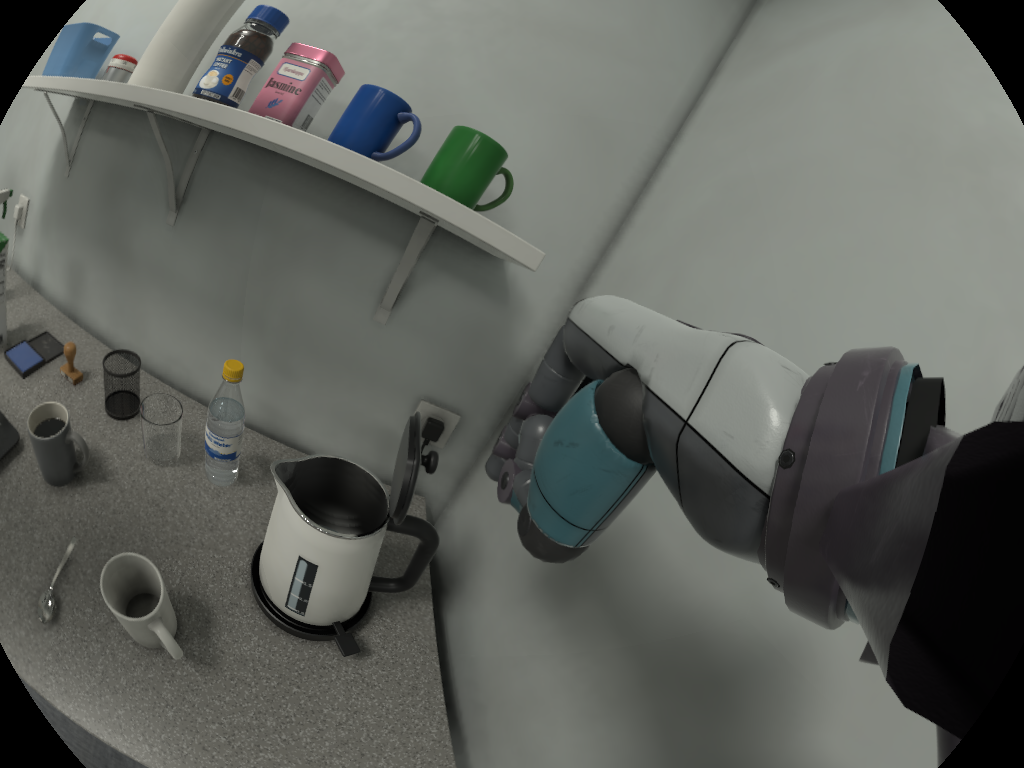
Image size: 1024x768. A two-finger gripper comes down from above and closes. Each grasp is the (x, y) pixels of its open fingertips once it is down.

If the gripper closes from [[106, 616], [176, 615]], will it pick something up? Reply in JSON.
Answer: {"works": true}

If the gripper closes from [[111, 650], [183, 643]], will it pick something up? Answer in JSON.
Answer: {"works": false, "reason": "slips"}

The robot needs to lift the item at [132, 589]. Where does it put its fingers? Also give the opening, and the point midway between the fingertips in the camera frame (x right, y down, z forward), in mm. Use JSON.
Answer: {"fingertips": [[106, 610], [175, 609]], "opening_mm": 90, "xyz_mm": [-376, 229, 143]}

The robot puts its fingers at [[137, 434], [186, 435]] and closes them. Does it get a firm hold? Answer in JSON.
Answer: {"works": true}

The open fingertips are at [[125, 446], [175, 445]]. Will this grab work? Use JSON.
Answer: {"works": false, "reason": "slips"}

